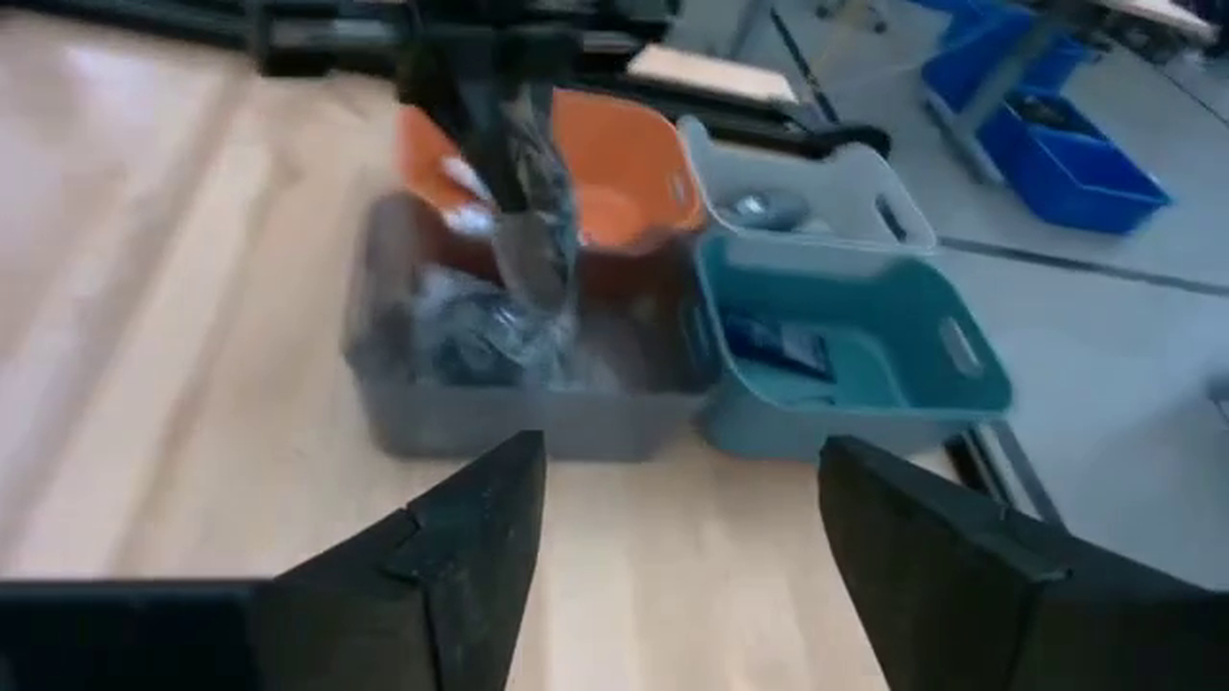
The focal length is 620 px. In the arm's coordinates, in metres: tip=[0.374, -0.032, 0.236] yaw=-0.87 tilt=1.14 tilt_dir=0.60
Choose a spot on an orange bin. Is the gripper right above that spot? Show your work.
Orange bin: pixel (638, 190)
Spot straight below the gripper: below the picture
Error right in the picture ≈ 0.046 m
Error up in the picture ≈ 0.386 m
Picture right, in the arm's axes = (cos(yaw), sin(yaw)) = (cos(-0.87), sin(-0.87)) = (0.645, -0.764)
Picture up, in the arm's axes = (-sin(yaw), cos(yaw)) = (0.764, 0.645)
Move = error right × picture right + error up × picture up = 0.046 × (0.645, -0.764) + 0.386 × (0.764, 0.645) = (0.325, 0.214) m
New position = tip + move = (0.374, -0.032) + (0.325, 0.214) = (0.699, 0.182) m
Distance to move = √(0.325² + 0.214²) = 0.389 m
Lined up (within 0.02 m)? 0.389 ≥ 0.02, so no
